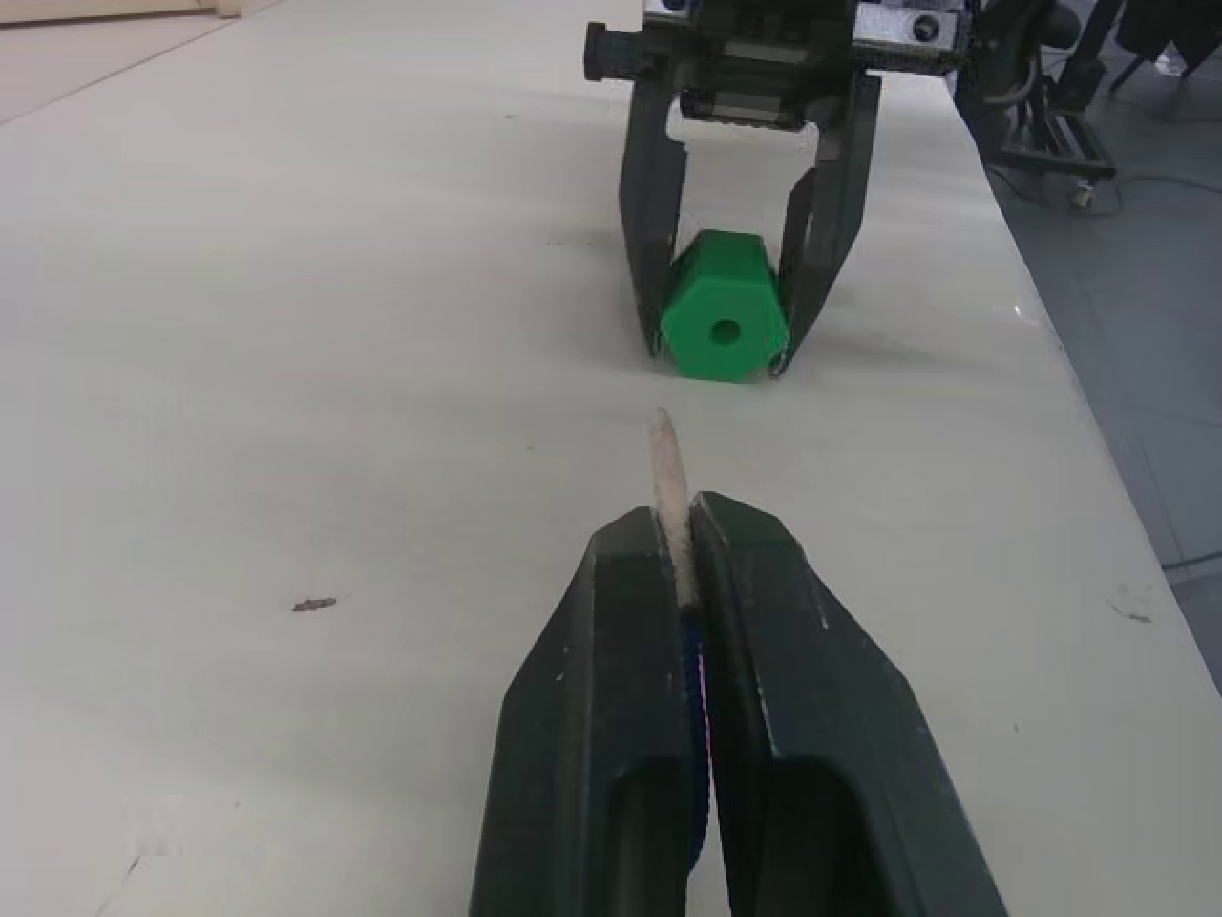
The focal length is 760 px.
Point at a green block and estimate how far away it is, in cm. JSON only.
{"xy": [722, 319], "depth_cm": 17.9}
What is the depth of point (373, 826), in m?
0.106
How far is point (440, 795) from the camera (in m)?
0.109
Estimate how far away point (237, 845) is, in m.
0.104
